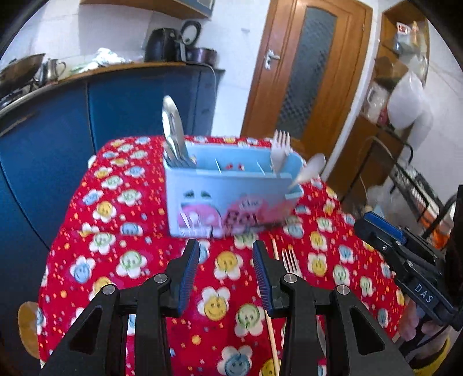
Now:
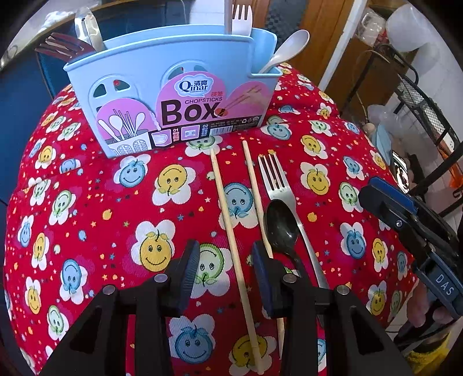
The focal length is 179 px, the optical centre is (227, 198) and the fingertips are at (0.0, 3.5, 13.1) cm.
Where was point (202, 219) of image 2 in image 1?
[246, 290]
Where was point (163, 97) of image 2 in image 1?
[230, 209]
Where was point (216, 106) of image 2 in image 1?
[258, 216]
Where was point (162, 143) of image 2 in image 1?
[218, 234]
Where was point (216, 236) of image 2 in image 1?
[255, 301]
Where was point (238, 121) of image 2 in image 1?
[269, 223]
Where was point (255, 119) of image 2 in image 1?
[280, 221]
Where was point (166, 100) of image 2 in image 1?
[231, 210]
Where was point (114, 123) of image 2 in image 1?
[191, 217]
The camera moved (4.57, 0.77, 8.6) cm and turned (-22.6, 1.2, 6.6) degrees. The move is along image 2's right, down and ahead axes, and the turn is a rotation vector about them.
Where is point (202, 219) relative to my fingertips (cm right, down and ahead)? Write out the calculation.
Same point in image 1: (246, 290)
Lens distortion: too large to triangulate
Depth by eye ≈ 13.3 cm
Right of the camera = (x - centre x) * depth / focal length = (202 - 227) * 13.3 / 179 = -1.9 cm
Down from the camera = (y - centre y) * depth / focal length = (219 - 198) * 13.3 / 179 = 1.6 cm
Offset = (right, down, depth) - fingertips = (-1.9, 1.6, 13.3) - (0.0, 3.5, 13.1) = (-1.9, -1.9, 0.2) cm
Between the fingers? maybe
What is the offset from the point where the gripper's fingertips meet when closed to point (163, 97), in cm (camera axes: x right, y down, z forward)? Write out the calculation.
Same point in image 1: (230, 209)
Lens distortion: too large to triangulate
Depth by eye ≈ 11.8 cm
Right of the camera ≈ -5.0 cm
Down from the camera ≈ -7.9 cm
Offset = (right, down, depth) - fingertips = (-5.0, -7.9, 11.8) - (0.0, 3.5, 13.1) = (-5.0, -11.4, -1.3) cm
Between the fingers? no
